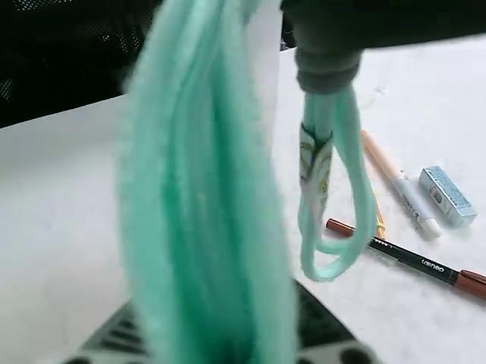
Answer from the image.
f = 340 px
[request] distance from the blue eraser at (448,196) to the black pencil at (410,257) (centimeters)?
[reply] They're about 7.5cm apart.
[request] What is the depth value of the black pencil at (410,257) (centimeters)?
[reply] It's 25.8cm away.
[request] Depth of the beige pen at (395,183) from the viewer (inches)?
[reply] The beige pen at (395,183) sits about 12.6in away.
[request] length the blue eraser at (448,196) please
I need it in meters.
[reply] Estimated 0.061m.
